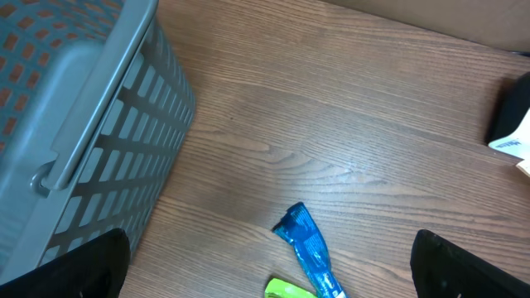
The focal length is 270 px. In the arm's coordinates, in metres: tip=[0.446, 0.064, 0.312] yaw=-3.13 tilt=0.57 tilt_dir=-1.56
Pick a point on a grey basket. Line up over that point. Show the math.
Grey basket: at (98, 100)
Going straight down, the gripper lands at: (264, 196)
Gap right in the image ≈ -0.094 m
Gap up in the image ≈ 0.066 m
Image right, in the arm's axes = (cos(yaw), sin(yaw)) = (cos(-3.13), sin(-3.13)) = (-1.000, -0.012)
Image up, in the arm's axes = (-sin(yaw), cos(yaw)) = (0.012, -1.000)
Move = gap right · image right + gap up · image up = -0.094 · (-1.000, -0.012) + 0.066 · (0.012, -1.000) = (0.095, -0.065) m
Target = tip + move = (0.446, 0.064) + (0.095, -0.065) = (0.541, -0.001) m
Length of the move = √(0.095² + (-0.065)²) = 0.115 m
Already lined up (within 0.02 m)? 0.115 ≥ 0.02, so no
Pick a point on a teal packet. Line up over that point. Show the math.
Teal packet: at (296, 230)
Going straight down, the gripper lands at: (264, 196)
Gap right in the image ≈ 0.046 m
Gap up in the image ≈ -0.046 m
Image right, in the arm's axes = (cos(yaw), sin(yaw)) = (cos(-3.13), sin(-3.13)) = (-1.000, -0.012)
Image up, in the arm's axes = (-sin(yaw), cos(yaw)) = (0.012, -1.000)
Move = gap right · image right + gap up · image up = 0.046 · (-1.000, -0.012) + (-0.046) · (0.012, -1.000) = (-0.047, 0.045) m
Target = tip + move = (0.446, 0.064) + (-0.047, 0.045) = (0.399, 0.109) m
Length of the move = √((-0.047)² + 0.045²) = 0.065 m
Already lined up (within 0.02 m)? 0.065 ≥ 0.02, so no
